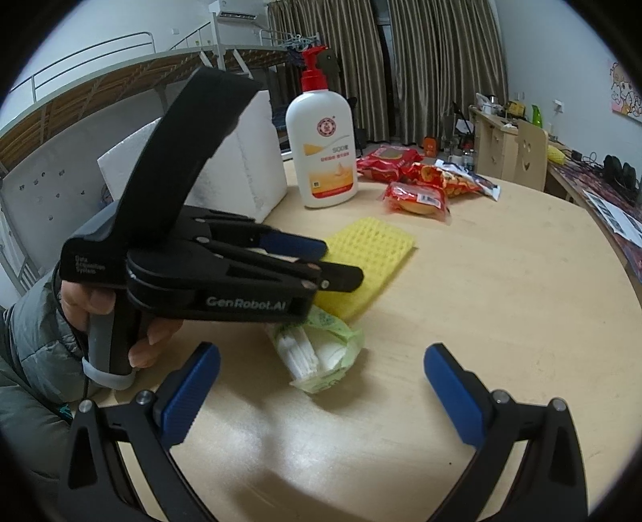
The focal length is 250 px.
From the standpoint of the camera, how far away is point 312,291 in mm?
115

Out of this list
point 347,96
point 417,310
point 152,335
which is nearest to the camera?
point 152,335

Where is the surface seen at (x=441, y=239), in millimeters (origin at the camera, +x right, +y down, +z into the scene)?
(124, -35, 230)

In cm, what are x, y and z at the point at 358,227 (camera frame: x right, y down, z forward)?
(3.6, -4.4, 23.1)

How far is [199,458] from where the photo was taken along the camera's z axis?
10.6cm

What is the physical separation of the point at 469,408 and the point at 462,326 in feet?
0.330

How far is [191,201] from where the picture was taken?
192 mm

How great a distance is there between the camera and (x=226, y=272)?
98 millimetres

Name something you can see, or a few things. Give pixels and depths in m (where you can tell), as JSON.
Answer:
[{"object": "tissue pack", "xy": [321, 353], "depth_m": 0.121}, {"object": "white foam box", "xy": [248, 168], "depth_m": 0.246}, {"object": "net", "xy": [373, 253]}]

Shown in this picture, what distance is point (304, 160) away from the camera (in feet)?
0.852

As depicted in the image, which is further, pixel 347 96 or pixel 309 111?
pixel 347 96

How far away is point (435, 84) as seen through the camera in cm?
221.7

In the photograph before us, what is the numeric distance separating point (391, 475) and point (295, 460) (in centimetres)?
5.3

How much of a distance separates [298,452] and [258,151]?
0.956 ft

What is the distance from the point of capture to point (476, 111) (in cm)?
164.5

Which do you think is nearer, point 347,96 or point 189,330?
point 189,330

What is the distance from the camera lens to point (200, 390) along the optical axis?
0.284 feet

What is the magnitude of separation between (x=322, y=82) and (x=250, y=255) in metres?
0.220
